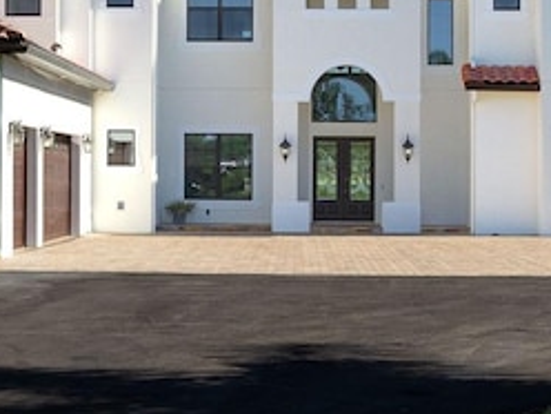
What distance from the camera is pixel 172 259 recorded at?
22188 millimetres

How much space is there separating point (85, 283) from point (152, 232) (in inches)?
474

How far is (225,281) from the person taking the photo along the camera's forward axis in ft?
60.9

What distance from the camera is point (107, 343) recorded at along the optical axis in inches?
488

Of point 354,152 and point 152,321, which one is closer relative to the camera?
point 152,321

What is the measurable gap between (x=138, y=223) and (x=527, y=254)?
9655 millimetres

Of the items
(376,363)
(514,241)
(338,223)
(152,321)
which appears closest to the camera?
(376,363)

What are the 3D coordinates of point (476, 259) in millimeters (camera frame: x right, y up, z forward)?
(3391, -870, 22918)

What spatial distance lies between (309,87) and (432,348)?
18.7 metres

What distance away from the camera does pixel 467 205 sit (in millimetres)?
31974

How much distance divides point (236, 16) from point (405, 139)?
5002 mm

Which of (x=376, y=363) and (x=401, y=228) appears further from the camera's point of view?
(x=401, y=228)

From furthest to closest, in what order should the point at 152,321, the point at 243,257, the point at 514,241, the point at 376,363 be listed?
1. the point at 514,241
2. the point at 243,257
3. the point at 152,321
4. the point at 376,363

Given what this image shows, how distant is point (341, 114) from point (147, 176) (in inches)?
216

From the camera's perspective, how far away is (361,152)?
1310 inches

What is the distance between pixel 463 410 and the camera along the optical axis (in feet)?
30.2

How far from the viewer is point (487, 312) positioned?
1512cm

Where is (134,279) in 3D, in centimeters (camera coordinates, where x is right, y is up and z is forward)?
(-198, -101, 1856)

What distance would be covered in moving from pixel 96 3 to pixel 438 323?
1765 cm

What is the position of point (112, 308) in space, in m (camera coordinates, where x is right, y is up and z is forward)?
(-1.87, -1.16, 15.14)

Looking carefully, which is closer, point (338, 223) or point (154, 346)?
point (154, 346)

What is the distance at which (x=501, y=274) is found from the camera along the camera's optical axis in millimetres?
19916

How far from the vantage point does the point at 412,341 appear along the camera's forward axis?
12.8m
